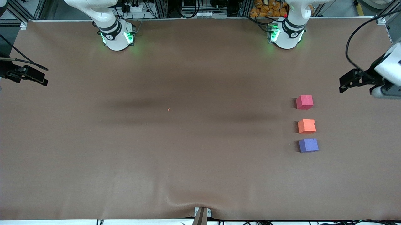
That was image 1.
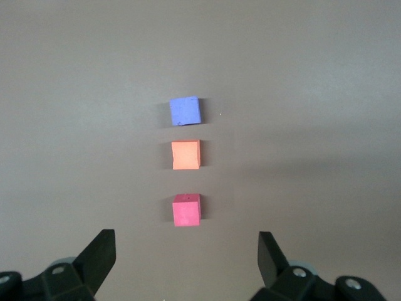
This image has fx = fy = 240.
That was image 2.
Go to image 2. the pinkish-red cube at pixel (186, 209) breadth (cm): 6.5
